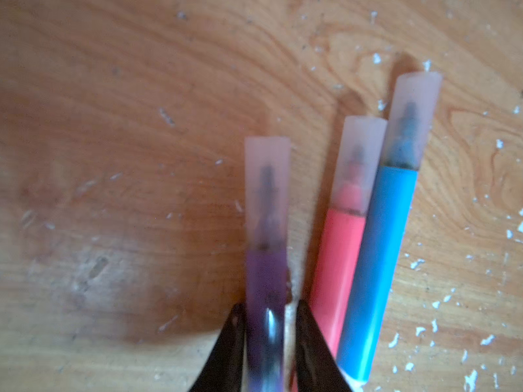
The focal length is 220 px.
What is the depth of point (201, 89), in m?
0.079
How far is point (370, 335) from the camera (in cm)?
10.1
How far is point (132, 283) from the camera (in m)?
0.084
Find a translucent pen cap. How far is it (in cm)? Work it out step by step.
Position in the image: (418, 86)
Opposite edges: (390, 114), (430, 124)
Apparent span = √((430 − 390)² + (124 − 114)²) = 41 px
Real span ≈ 1.6 cm
Depth = focal length × real span ÷ apparent span = 220 × 1.6 ÷ 41 = 8.6 cm
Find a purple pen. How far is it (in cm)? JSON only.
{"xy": [265, 273], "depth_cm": 8.4}
